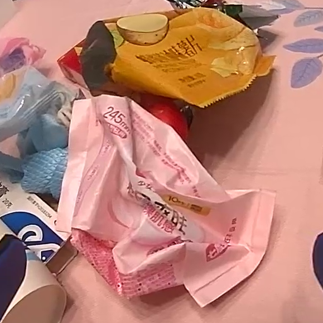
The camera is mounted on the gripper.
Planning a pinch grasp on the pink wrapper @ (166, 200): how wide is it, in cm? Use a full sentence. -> Measured across, the pink wrapper @ (166, 200) comes to 8.1 cm.
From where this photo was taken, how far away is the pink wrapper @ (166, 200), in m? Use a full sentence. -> The pink wrapper @ (166, 200) is at a depth of 0.166 m.
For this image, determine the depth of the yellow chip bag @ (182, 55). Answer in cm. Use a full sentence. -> The yellow chip bag @ (182, 55) sits 22.6 cm from the camera.
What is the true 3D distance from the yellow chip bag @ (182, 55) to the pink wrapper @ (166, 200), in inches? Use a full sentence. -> A straight line from the yellow chip bag @ (182, 55) to the pink wrapper @ (166, 200) would be 4.1 in long.
